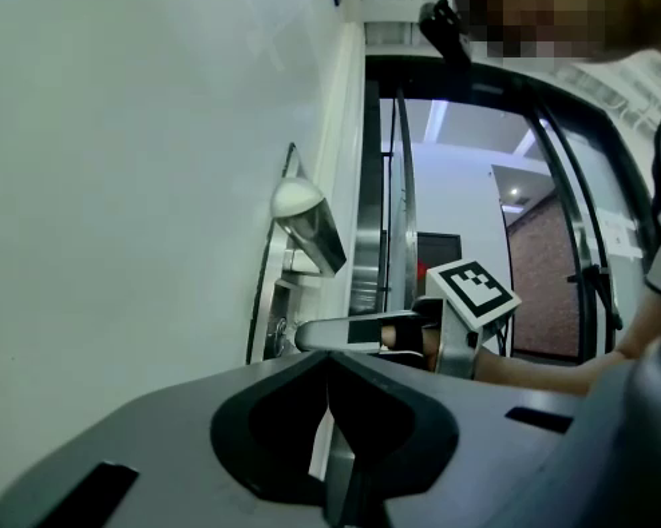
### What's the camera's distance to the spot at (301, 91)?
Roughly 21 cm.

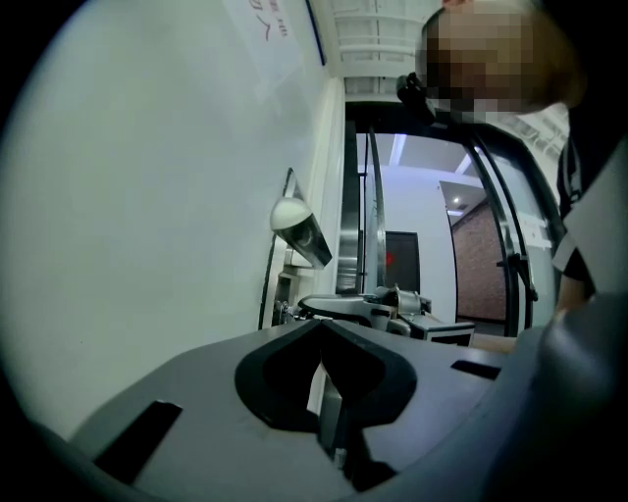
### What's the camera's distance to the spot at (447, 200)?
Roughly 296 cm.

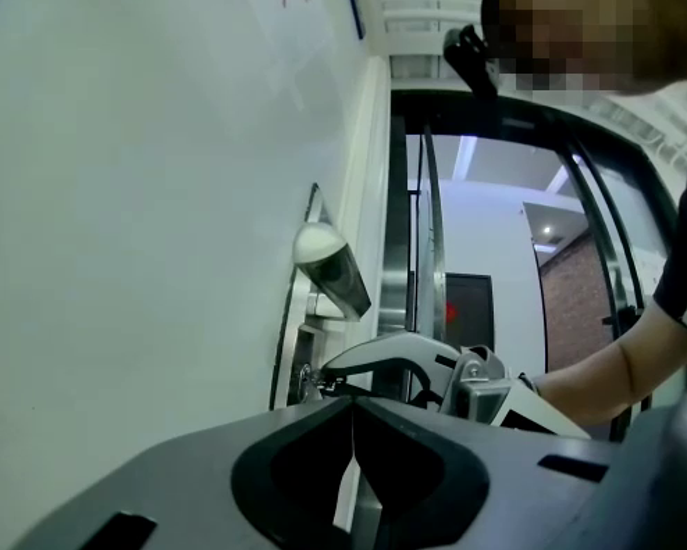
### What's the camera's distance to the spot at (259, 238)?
Roughly 14 cm.

